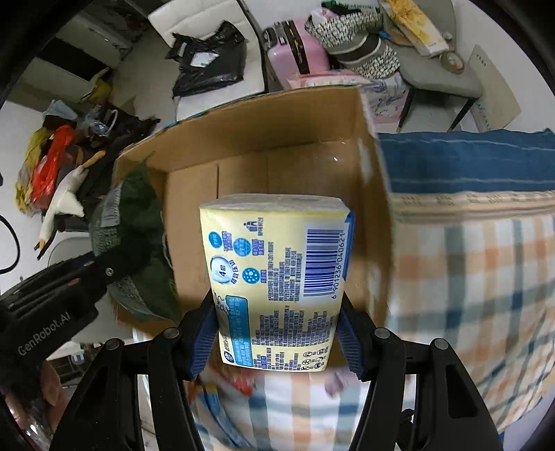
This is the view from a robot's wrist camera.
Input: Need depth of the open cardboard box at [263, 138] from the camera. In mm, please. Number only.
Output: 262
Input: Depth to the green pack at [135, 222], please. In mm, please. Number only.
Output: 135
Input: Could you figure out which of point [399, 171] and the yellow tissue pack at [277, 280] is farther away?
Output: point [399, 171]
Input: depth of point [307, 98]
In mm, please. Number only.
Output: 182
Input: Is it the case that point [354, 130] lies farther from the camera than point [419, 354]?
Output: yes
